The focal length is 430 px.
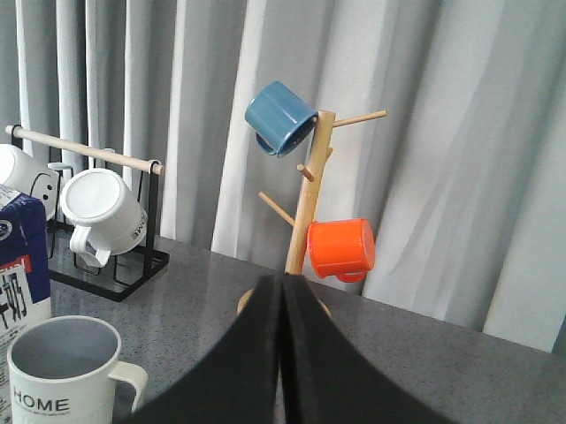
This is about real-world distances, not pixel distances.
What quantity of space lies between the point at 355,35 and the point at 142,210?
0.378 m

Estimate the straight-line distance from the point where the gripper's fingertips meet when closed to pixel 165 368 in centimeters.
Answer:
41.8

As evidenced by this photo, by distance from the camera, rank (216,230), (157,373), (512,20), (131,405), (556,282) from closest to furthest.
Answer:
(131,405) → (157,373) → (512,20) → (556,282) → (216,230)

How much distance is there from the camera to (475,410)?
19.88 inches

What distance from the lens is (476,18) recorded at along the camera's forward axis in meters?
0.547

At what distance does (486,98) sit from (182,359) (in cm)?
49.7

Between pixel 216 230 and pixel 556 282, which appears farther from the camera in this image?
pixel 216 230

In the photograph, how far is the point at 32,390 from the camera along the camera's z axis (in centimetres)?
31.7

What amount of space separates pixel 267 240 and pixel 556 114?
0.462 metres

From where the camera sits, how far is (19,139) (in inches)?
25.32

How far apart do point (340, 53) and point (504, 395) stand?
1.623 ft

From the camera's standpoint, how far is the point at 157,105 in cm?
73.7

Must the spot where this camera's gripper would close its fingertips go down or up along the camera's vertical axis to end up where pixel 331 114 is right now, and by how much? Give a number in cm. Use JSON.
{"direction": "up", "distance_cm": 13.6}

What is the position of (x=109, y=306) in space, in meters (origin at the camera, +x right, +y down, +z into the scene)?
(-0.221, 0.136, 0.568)

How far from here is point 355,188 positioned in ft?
2.137

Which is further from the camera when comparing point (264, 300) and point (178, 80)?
point (178, 80)

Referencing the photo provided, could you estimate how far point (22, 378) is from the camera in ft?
1.032

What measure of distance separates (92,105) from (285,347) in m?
0.750

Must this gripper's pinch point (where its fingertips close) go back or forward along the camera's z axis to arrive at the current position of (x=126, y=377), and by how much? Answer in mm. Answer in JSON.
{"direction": "forward", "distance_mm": 233}

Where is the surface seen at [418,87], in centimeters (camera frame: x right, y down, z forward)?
(19.2, -15.9, 60.7)

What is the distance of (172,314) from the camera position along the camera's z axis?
1.891 feet

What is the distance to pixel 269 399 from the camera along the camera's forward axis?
63mm

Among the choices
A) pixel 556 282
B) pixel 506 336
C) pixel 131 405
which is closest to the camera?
pixel 131 405

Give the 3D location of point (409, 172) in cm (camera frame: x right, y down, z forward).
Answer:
(18.7, -4.2, 63.0)

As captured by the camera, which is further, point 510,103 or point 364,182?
point 364,182

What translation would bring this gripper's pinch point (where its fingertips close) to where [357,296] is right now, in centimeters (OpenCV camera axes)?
(12.2, 12.0, 58.3)

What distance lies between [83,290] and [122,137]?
0.968ft
